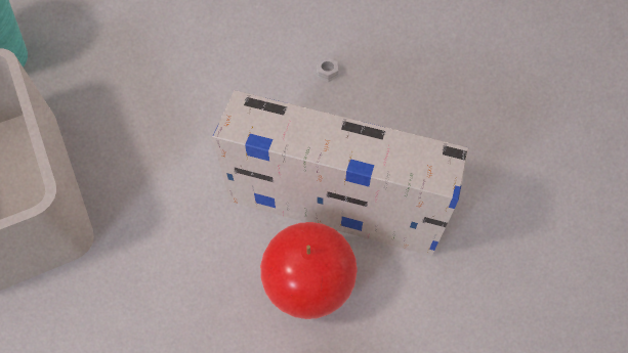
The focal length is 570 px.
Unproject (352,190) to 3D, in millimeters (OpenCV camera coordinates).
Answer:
(28, 10, 398)

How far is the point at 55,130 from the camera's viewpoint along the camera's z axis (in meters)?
0.49

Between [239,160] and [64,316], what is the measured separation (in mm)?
177

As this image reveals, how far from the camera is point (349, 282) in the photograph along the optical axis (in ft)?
1.28

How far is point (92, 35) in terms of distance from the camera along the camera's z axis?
569mm

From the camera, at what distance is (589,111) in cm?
52.4

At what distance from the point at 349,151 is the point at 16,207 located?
0.924ft

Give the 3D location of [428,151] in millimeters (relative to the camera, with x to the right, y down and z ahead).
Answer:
(79, -17, 386)

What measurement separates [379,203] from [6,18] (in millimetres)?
361

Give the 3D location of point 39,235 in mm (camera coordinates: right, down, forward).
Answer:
(-192, 42, 403)

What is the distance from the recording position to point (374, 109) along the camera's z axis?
1.718 feet

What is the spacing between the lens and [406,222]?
41.5 centimetres

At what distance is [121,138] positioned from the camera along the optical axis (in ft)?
1.66

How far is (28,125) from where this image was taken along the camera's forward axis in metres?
0.42

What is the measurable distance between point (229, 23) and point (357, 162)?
27.0 centimetres

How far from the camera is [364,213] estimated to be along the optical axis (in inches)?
16.60
